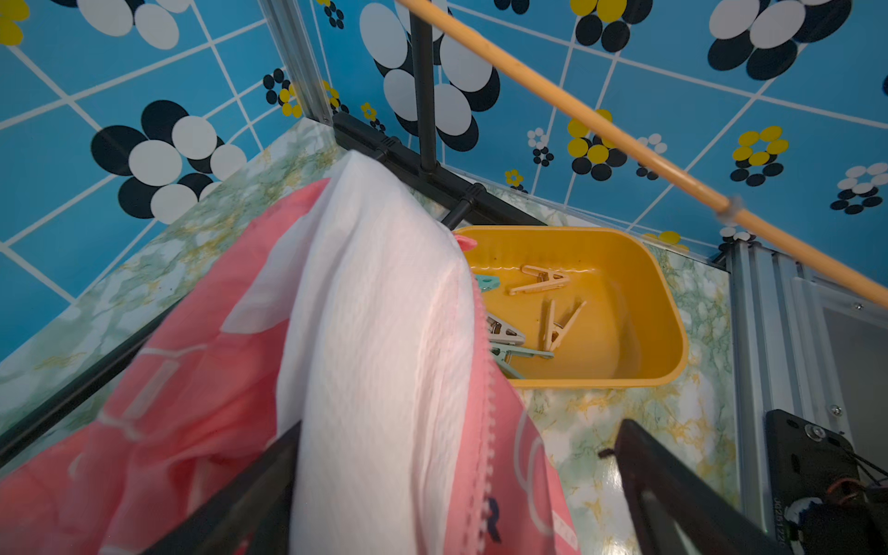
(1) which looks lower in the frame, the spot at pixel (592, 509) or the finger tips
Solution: The spot at pixel (592, 509).
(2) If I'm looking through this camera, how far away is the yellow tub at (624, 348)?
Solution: About 35.0 centimeters.
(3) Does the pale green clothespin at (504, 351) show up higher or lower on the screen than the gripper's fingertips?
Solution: Higher.
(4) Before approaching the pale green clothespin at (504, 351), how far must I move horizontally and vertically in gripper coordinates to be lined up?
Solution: Right: 4.9 centimeters; down: 14.2 centimeters.
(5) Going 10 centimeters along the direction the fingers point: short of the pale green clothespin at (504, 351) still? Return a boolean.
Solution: True
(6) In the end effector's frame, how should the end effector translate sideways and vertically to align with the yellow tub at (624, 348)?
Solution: Right: 18.7 centimeters; down: 15.2 centimeters.
